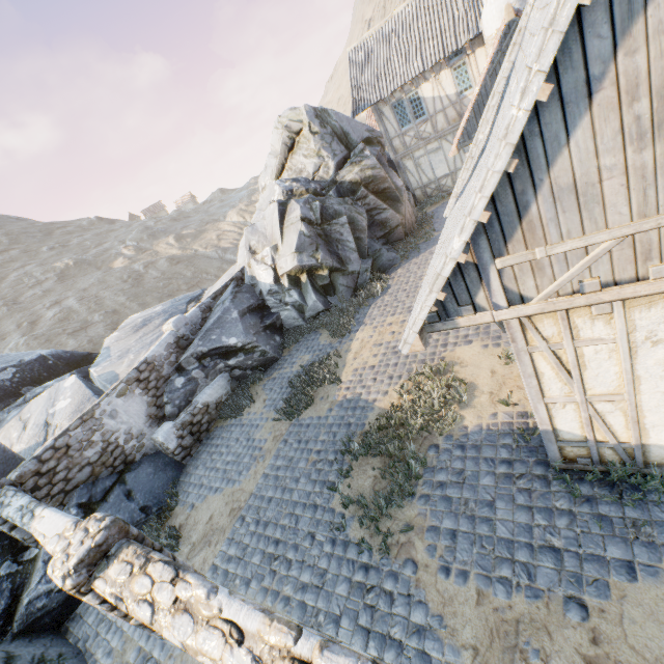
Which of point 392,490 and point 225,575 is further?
point 225,575

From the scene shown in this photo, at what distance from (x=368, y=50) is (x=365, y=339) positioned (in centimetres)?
1677

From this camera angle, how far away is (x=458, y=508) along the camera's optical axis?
521cm

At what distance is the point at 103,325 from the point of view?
36906 millimetres

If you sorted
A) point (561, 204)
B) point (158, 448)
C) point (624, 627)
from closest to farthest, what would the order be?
point (561, 204) < point (624, 627) < point (158, 448)

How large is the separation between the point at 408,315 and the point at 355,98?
45.7 ft

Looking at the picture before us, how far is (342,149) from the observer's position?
14.7m

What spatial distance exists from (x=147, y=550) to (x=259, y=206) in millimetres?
14738

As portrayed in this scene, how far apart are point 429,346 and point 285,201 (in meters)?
9.20

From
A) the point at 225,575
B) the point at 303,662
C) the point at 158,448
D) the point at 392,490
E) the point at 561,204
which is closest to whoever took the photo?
the point at 303,662

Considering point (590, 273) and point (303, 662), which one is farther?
point (590, 273)

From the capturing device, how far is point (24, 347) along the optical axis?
35062 millimetres

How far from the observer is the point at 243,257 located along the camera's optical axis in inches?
615

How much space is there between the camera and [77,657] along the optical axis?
640 cm

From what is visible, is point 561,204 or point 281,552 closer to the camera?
point 561,204

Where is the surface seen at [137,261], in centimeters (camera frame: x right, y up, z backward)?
(-3252, 1171, -5550)

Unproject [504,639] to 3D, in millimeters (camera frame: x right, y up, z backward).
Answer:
(1997, -3556, -3838)

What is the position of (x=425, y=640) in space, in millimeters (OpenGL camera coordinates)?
(1180, -3879, -4172)

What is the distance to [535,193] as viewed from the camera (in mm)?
2754

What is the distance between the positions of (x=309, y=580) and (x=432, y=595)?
2059 mm

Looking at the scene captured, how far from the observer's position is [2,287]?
53938mm

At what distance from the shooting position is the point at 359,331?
11.3 metres

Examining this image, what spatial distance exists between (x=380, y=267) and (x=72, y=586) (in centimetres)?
1300
